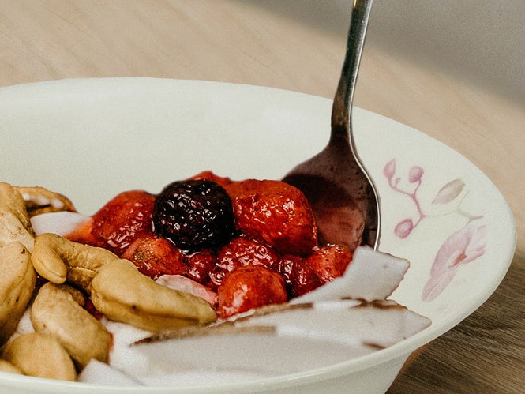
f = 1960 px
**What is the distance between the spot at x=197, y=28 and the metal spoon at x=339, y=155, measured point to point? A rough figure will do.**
17 cm

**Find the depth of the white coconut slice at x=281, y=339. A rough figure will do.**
43 cm

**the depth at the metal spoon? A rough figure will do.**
52 cm

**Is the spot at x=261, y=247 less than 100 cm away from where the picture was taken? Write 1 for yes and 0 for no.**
1

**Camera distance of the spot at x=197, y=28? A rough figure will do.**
69 cm

